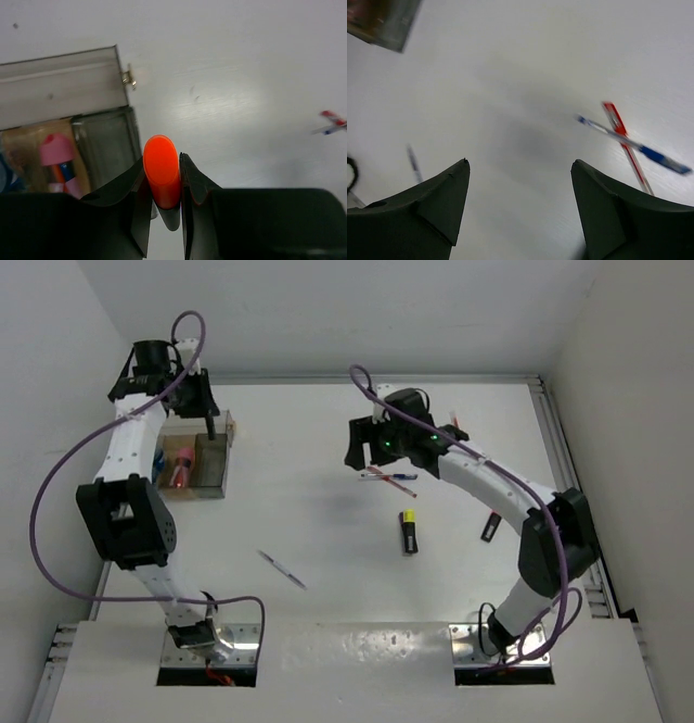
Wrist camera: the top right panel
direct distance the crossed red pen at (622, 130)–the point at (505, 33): 0.227 metres
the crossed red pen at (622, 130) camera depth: 0.280 metres
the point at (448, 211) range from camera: 0.105 metres
